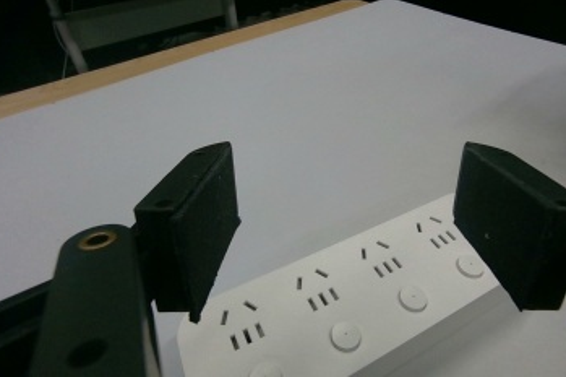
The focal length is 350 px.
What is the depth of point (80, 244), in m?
0.07
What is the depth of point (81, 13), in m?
1.22
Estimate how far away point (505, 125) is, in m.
0.36
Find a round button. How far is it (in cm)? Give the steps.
Location: (344, 332)
Endpoints: (331, 337), (360, 337)
Span in the image = 360 - 331 = 29 px
Real span ~ 1.4 cm
Distance = focal length * real span / span in the image = 350 * 1.4 / 29 = 16.9 cm
